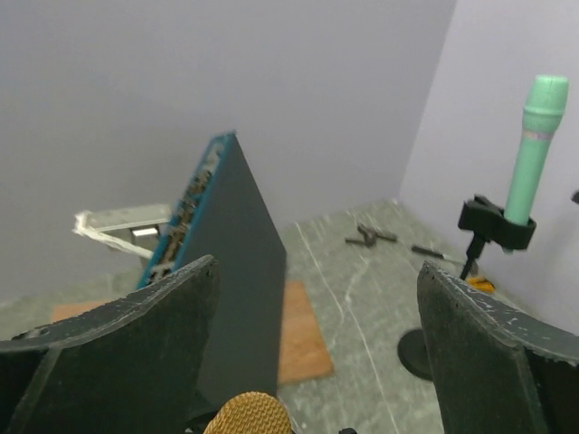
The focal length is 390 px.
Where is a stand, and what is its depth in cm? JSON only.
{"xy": [482, 221], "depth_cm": 54.1}
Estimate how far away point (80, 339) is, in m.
0.07
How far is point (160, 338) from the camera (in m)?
0.10
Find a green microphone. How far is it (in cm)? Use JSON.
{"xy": [546, 99], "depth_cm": 44.3}
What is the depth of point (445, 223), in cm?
107.9
